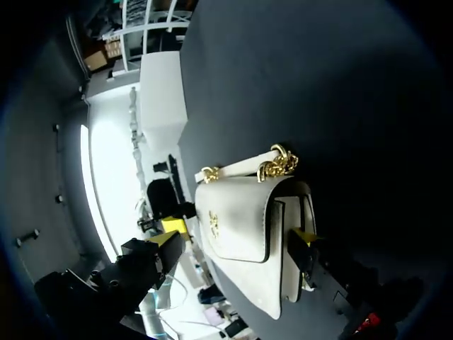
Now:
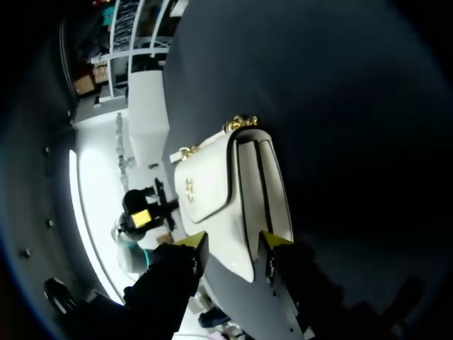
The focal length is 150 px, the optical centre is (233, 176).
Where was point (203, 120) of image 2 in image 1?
[234, 139]
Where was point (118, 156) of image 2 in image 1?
[131, 131]
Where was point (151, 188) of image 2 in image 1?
[164, 163]
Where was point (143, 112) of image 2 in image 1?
[157, 101]
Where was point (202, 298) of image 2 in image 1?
[203, 274]
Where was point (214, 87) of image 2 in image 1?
[254, 107]
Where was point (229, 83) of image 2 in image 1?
[280, 116]
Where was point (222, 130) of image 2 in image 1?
[260, 171]
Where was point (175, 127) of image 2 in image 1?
[195, 124]
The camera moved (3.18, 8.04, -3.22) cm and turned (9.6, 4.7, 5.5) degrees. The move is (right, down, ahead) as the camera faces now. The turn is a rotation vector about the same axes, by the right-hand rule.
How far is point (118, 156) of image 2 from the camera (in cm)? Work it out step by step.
Same point in image 1: (131, 131)
Lens distortion: too large to triangulate
Estimated depth: about 164.3 cm
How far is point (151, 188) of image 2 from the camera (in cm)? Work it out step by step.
Same point in image 1: (164, 163)
Lens distortion: too large to triangulate
Estimated depth: about 185.5 cm
